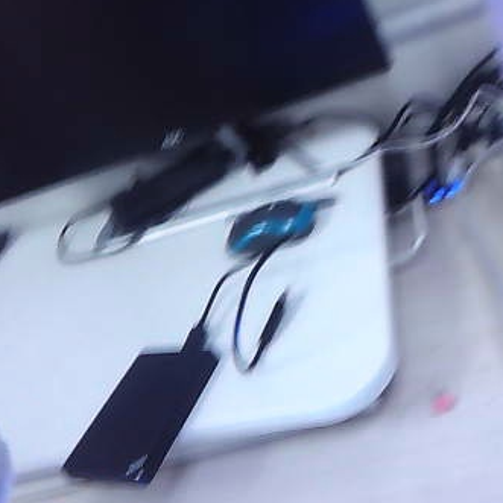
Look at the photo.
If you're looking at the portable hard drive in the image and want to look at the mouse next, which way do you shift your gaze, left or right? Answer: Right
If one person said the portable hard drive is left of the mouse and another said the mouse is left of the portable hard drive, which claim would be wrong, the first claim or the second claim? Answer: The second claim
